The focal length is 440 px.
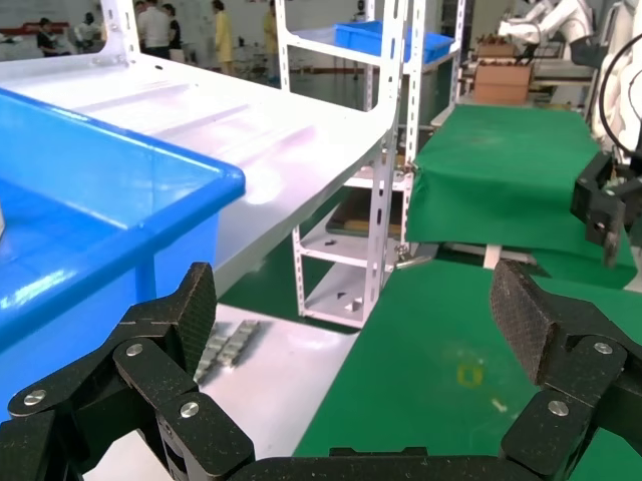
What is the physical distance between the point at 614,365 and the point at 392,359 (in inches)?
19.77

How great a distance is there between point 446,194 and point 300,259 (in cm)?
64.7

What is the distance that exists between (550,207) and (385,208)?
0.793 metres

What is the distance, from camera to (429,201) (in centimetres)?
135.1

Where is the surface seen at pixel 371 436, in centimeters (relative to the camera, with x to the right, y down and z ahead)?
(5.6, 21.5, 47.5)

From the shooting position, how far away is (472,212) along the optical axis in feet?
4.346

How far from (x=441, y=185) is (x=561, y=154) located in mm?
483

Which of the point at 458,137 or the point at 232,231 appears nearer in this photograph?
the point at 232,231

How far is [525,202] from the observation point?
126.4cm

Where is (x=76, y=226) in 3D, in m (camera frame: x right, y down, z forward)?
(-0.174, -0.010, 0.309)

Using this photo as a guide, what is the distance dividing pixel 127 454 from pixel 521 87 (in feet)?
10.690

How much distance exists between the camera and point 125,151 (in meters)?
0.281

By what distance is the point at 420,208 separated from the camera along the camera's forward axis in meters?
1.368

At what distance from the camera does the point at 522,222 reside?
1289mm

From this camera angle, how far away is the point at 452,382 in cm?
54.8

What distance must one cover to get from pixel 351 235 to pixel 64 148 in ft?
5.044

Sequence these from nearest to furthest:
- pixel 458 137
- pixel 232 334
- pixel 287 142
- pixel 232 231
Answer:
pixel 232 231 → pixel 287 142 → pixel 232 334 → pixel 458 137

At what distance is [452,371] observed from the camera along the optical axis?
0.565 meters

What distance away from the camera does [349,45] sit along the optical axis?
5.037 feet

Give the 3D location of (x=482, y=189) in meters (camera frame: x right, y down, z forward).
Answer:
(0.475, -0.149, 1.287)

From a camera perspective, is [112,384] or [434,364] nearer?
[112,384]

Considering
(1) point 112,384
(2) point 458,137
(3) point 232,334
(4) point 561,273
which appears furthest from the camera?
(2) point 458,137

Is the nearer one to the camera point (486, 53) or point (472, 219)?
point (472, 219)
